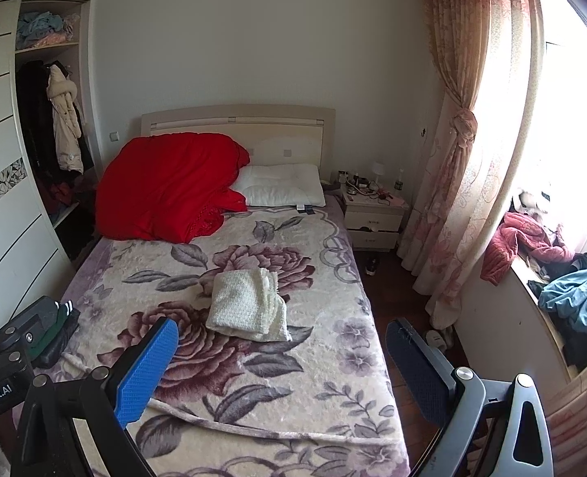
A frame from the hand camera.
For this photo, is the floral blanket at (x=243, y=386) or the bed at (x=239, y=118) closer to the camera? the floral blanket
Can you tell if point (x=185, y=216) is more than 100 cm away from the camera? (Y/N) Y
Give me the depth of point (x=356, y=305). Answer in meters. 1.089 m
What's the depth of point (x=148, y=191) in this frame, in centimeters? 132.7 cm
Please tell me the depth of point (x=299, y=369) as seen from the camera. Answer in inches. 32.0 in
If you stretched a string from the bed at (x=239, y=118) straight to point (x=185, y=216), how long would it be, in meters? 0.774 m
